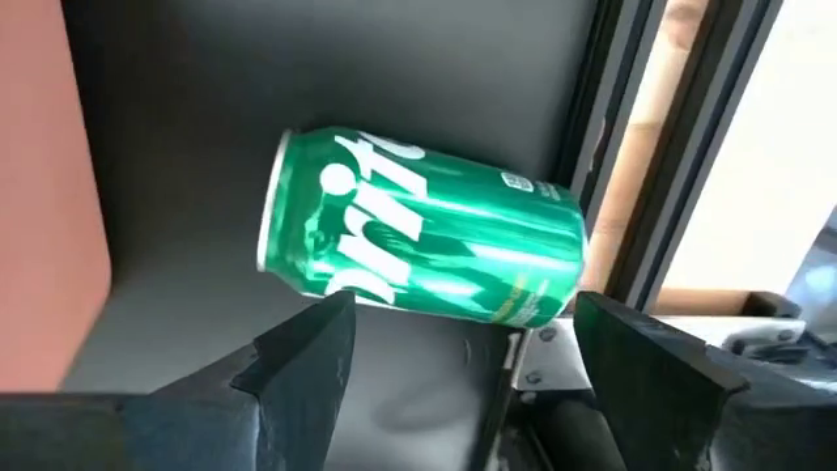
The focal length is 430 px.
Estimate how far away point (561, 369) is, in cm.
23.8
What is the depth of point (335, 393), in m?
0.09
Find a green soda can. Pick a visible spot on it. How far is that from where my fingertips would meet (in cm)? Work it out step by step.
Where the fingertips would meet: pixel (466, 310), depth ≈ 10.9 cm
Green soda can: pixel (399, 223), depth ≈ 15.3 cm
Forward = object depth - fingertip depth = 15.3 - 10.9 = 4.4 cm
Right of the fingertips ≈ -2.0 cm
Down from the fingertips ≈ -2.4 cm
Distance = √(forward² + right² + down²) = √(4.4² + (-2.0)² + (-2.4)²) = 5.4 cm
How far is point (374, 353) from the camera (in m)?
0.23
